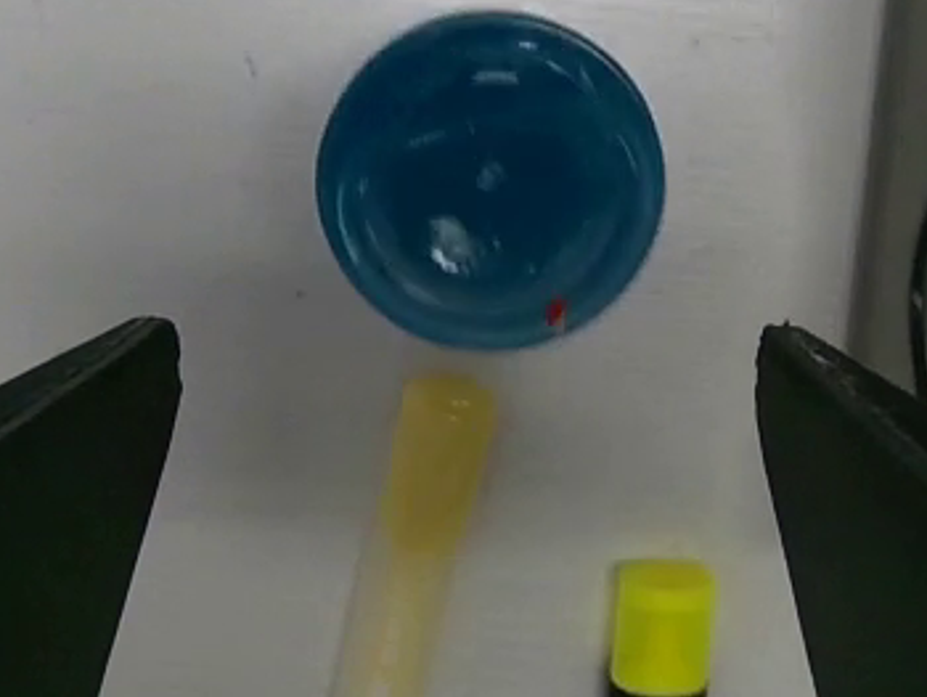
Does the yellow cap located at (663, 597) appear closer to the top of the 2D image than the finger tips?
No.
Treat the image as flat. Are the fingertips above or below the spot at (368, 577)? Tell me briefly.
In the image, the fingertips are above the spot at (368, 577).
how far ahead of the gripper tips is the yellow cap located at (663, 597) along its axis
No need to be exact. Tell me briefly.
About 2 cm, forward only.
